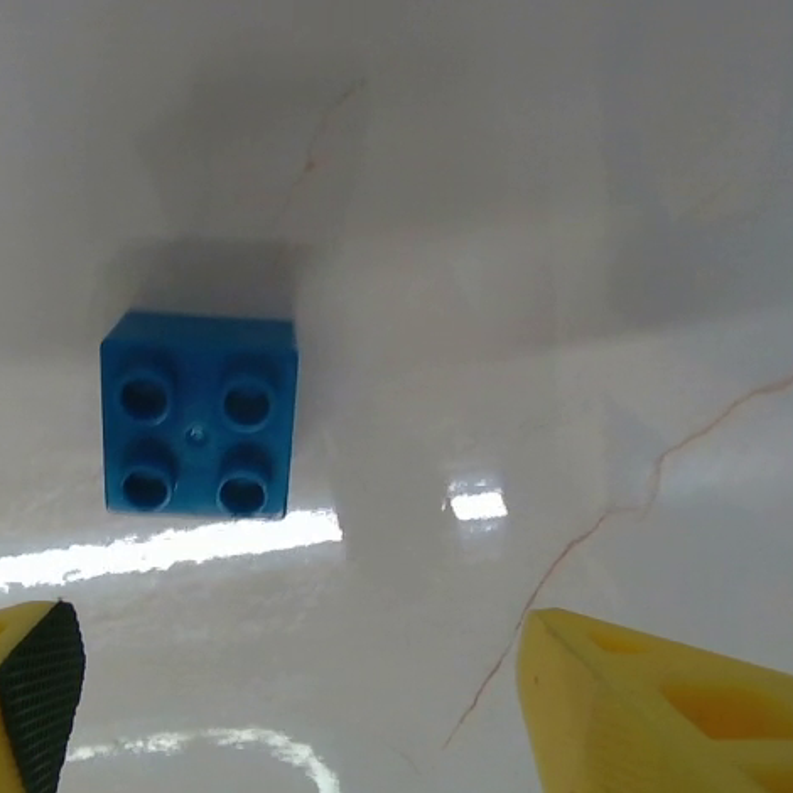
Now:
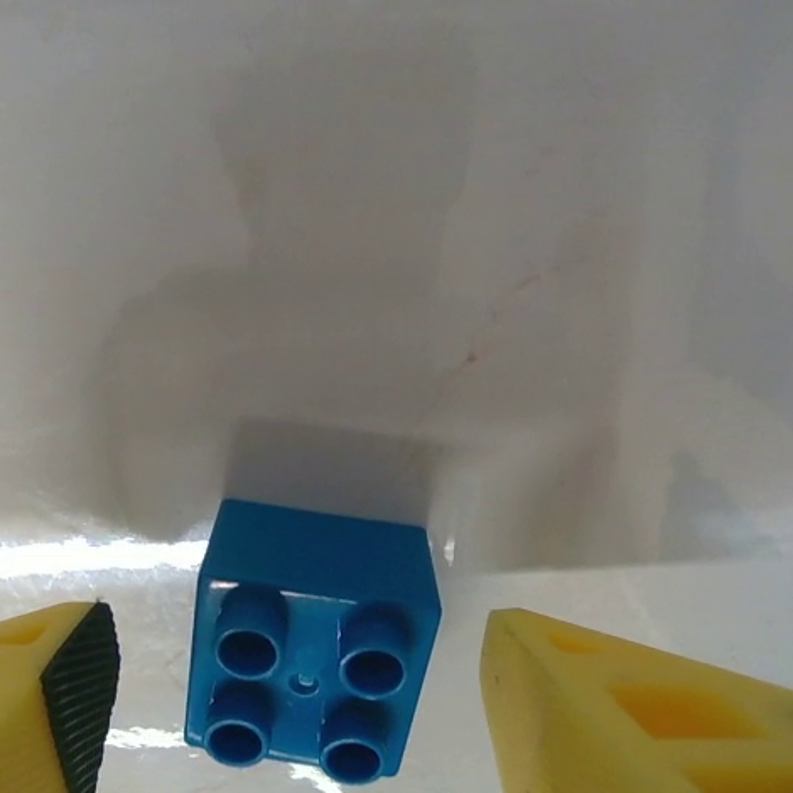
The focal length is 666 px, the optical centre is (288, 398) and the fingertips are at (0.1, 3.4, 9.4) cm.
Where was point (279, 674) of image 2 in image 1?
[173, 424]
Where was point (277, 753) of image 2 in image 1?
[183, 506]
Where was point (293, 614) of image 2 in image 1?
[182, 373]
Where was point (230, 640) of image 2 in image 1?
[128, 388]
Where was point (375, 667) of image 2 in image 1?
[249, 405]
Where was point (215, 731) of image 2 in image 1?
[127, 479]
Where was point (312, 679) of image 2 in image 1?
[203, 431]
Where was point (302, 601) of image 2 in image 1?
[187, 360]
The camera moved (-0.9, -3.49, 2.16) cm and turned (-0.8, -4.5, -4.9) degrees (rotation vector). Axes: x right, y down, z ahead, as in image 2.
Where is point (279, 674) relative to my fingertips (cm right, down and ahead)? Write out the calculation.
Match in image 1: (173, 424)
Lens distortion: small
Corrected for the turn = (173, 424) rotated by (0.8, 4.5, 4.9) degrees = (225, 407)
Shift in y = 407 − 674 = -267 px
Pixels from centre = 407 − 398 = 9 px
Depth = (focal length × move down − pixels from centre × move ahead) / shift = (666 × (-3.49) − 9 × 2.16) / (-267) = (-2324.34 − 19.44) / (-267) = -2343.78 / (-267) = 8.8 cm
Right of the camera = (x − centre x) × depth / focal length = (279 − 288) × 8.8 / 666 = -0.1 cm
Down from the camera = (y − centre y) × depth / focal length = (674 − 398) × 8.8 / 666 = 3.6 cm
Offset = (right, down, depth) − fingertips = (-0.1, 3.6, 8.8) − (0.1, 3.4, 9.4) = (-0.2, 0.2, -0.6) cm
Would the fingertips close on that exact spot? yes
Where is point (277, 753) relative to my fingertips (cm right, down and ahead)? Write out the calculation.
Match in image 1: (183, 506)
Lens distortion: small
Corrected for the turn = (183, 506) rotated by (0.8, 4.5, 4.9) degrees = (228, 488)
Shift in y = 488 − 753 = -265 px
Pixels from centre = 488 − 398 = 90 px
Depth = (focal length × move down − pixels from centre × move ahead) / shift = (666 × (-3.49) − 90 × 2.16) / (-265) = (-2324.34 − 194.4) / (-265) = -2518.74 / (-265) = 9.5 cm
Right of the camera = (x − centre x) × depth / focal length = (277 − 288) × 9.5 / 666 = -0.2 cm
Down from the camera = (y − centre y) × depth / focal length = (753 − 398) × 9.5 / 666 = 5.1 cm
Offset = (right, down, depth) − fingertips = (-0.2, 5.1, 9.5) − (0.1, 3.4, 9.4) = (-0.3, 1.7, 0.1) cm
Would the fingertips close on that exact spot? maybe
